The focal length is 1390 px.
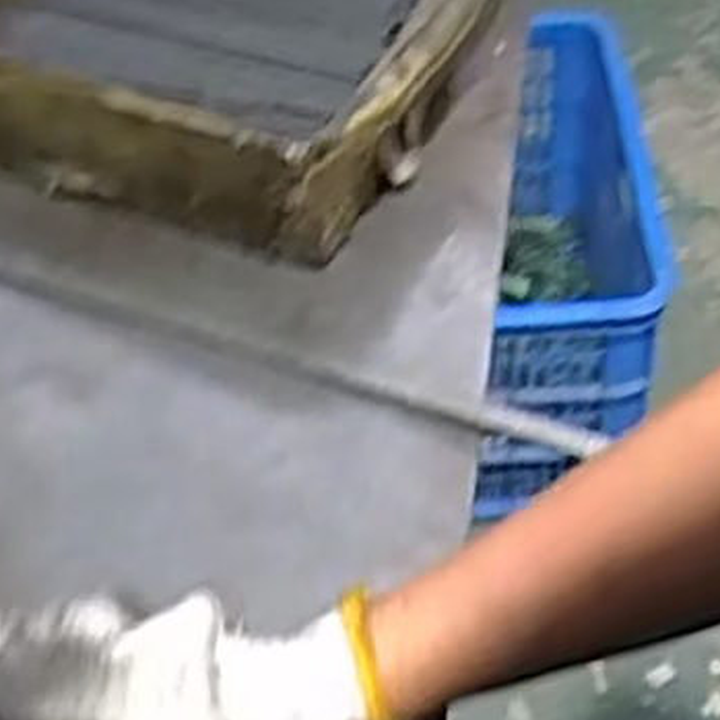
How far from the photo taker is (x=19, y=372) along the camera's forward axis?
0.592 m

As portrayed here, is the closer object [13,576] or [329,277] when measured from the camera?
[13,576]

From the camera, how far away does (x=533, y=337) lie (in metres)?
1.148

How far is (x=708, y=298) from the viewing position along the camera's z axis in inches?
59.88

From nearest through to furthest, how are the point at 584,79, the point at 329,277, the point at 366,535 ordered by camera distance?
1. the point at 366,535
2. the point at 329,277
3. the point at 584,79

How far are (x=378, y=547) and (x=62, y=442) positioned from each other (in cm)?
13.5

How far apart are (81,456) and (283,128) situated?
16.3 centimetres

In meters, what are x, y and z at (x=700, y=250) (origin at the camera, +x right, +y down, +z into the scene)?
(0.391, -0.125, 1.574)

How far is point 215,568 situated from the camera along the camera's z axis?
1.719ft

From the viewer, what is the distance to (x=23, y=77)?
593 mm

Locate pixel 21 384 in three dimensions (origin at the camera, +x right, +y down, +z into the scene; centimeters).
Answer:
(-13.9, 0.9, 58.9)

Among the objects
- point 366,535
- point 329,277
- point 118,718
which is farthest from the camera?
point 329,277

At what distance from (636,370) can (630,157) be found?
1.141 ft

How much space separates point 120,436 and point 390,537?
0.116 metres

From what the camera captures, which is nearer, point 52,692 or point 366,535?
point 52,692

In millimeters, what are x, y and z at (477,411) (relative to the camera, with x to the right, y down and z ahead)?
(47, 20, 561)

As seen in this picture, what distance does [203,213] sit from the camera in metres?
0.612

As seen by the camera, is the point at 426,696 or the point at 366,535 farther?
the point at 366,535

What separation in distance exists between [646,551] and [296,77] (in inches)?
11.49

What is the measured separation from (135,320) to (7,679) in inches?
7.96

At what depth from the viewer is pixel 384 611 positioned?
0.457 m

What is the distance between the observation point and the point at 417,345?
0.585 m

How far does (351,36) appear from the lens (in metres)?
0.642
